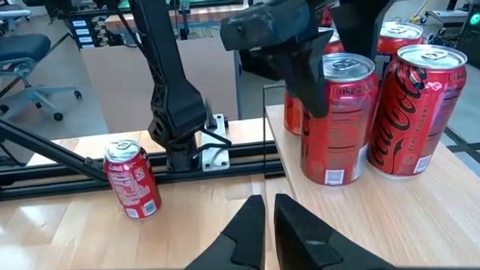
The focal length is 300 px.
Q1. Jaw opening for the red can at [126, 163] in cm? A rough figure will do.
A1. 6 centimeters.

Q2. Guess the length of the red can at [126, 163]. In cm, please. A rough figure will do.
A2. 13 centimeters.

